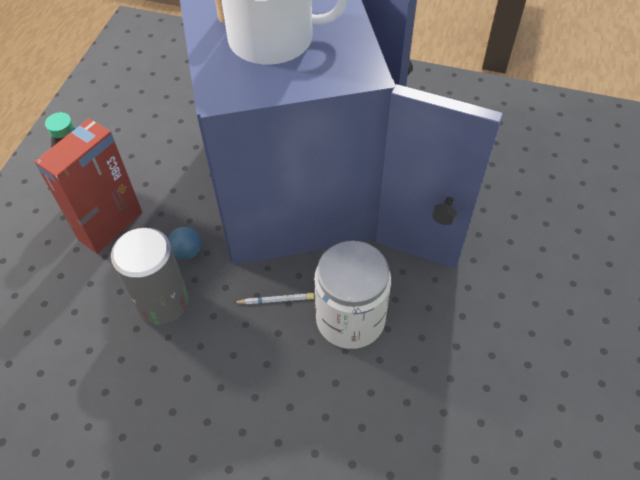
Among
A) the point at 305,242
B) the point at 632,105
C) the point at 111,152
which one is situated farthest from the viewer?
the point at 632,105

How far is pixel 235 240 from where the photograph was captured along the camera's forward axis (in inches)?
32.66

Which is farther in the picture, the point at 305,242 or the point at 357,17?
the point at 305,242

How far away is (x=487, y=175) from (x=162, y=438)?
560 millimetres

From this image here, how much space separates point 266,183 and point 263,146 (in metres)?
0.06

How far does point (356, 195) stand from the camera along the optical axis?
80.5 centimetres

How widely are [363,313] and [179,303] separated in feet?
0.77

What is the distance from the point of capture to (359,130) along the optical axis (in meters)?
0.71

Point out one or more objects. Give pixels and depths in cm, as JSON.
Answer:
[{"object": "ball", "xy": [185, 243], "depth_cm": 84.9}, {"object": "box", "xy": [90, 184], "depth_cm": 80.6}]

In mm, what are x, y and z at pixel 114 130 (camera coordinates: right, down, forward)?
(-311, -166, 1011)

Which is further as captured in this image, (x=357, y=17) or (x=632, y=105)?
(x=632, y=105)

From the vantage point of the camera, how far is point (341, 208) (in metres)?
0.82

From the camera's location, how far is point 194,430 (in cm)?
75.3

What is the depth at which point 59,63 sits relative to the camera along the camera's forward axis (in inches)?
91.21

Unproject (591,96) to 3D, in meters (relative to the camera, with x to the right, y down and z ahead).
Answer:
(0.422, -0.223, 1.039)

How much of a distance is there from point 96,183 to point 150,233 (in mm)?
117

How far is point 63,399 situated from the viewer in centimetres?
77.5

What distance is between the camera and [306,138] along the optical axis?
2.310 feet
